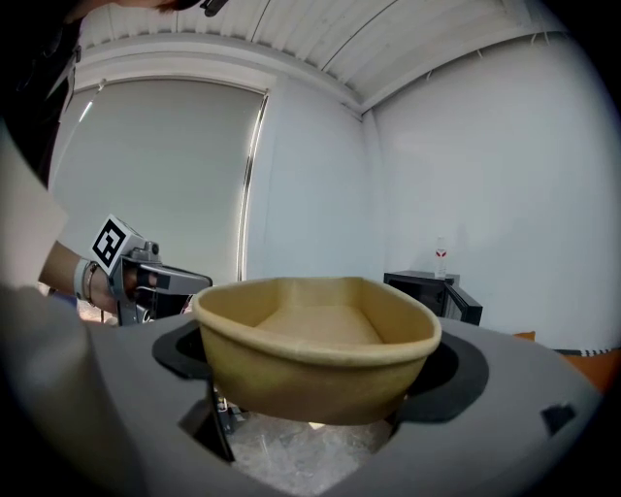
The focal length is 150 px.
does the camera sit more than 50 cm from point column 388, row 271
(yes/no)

Yes

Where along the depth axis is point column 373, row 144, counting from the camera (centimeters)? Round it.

Approx. 122 cm

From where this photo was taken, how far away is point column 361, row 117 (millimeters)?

Approx. 1291 mm

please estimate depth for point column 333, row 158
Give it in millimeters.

Approx. 1067 mm

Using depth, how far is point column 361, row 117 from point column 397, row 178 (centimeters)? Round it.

Approx. 90 cm

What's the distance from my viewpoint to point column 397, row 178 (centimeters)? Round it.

Approx. 108 cm

